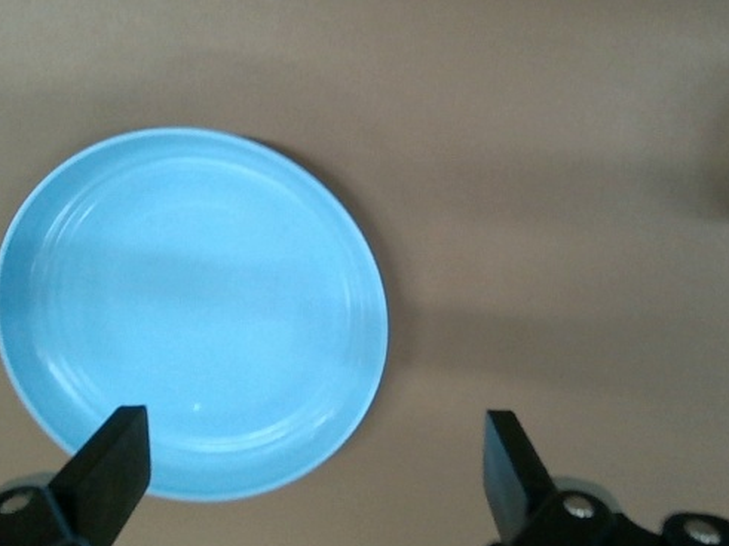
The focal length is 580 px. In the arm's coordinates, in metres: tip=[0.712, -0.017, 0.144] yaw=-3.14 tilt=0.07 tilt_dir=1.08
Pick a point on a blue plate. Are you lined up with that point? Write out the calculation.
Blue plate: at (183, 275)
Where the gripper would land: (345, 285)
Gap right in the picture ≈ -0.085 m
Gap up in the picture ≈ 0.003 m
Picture right, in the arm's axes = (cos(yaw), sin(yaw)) = (cos(-3.14), sin(-3.14)) = (-1.000, -0.002)
Picture up, in the arm's axes = (-sin(yaw), cos(yaw)) = (0.002, -1.000)
Move = gap right × picture right + gap up × picture up = -0.085 × (-1.000, -0.002) + 0.003 × (0.002, -1.000) = (0.085, -0.003) m
Target = tip + move = (0.712, -0.017) + (0.085, -0.003) = (0.797, -0.020) m
Length of the move = √(0.085² + (-0.003)²) = 0.085 m
Lined up (within 0.02 m)? 0.085 ≥ 0.02, so no
